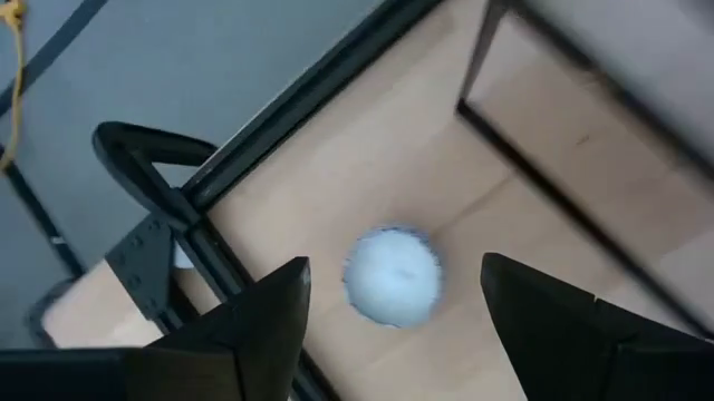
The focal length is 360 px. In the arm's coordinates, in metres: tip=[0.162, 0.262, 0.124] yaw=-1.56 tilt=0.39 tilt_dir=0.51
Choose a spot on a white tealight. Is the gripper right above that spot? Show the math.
White tealight: at (391, 276)
Where the gripper would land: (412, 235)
Offset right in the image ≈ -0.012 m
Offset up in the image ≈ -0.024 m
Image right, in the arm's axes = (cos(yaw), sin(yaw)) = (cos(-1.56), sin(-1.56)) = (0.011, -1.000)
Image up, in the arm's axes = (-sin(yaw), cos(yaw)) = (1.000, 0.011)
Move = offset right · image right + offset up · image up = -0.012 · (0.011, -1.000) + (-0.024) · (1.000, 0.011) = (-0.024, 0.012) m
Goal = tip + move = (0.162, 0.262) + (-0.024, 0.012) = (0.138, 0.274) m
Length of the move = √((-0.024)² + 0.012²) = 0.027 m
Lined up (within 0.02 m)? 0.027 ≥ 0.02, so no
